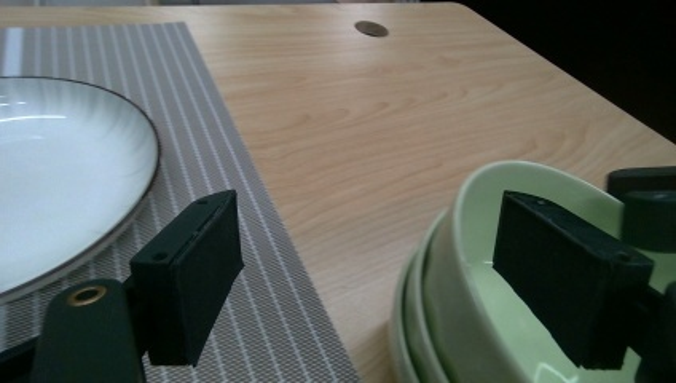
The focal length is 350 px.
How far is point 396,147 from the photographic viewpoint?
12.64 inches

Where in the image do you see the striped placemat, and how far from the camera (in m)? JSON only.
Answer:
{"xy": [227, 122], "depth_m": 0.301}

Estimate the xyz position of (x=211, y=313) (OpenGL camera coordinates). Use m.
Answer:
(-0.030, -0.029, -0.081)

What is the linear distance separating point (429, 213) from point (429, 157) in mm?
68

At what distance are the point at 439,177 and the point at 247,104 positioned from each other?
0.614 feet

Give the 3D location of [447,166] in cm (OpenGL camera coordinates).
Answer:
(10.0, 2.3, -31.6)

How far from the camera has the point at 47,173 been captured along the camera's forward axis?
0.744ft

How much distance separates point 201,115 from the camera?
0.300 meters

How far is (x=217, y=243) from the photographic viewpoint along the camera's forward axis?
85mm

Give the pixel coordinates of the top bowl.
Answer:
(471, 240)

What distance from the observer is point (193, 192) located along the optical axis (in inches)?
9.66

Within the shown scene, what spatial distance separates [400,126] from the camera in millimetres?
344

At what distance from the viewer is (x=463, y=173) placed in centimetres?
31.5

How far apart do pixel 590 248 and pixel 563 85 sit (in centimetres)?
51.3

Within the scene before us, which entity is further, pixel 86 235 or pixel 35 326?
pixel 86 235

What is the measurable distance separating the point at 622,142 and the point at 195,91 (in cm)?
47.8

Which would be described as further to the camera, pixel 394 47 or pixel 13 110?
pixel 394 47

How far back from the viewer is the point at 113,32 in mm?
362

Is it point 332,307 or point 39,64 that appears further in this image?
point 39,64
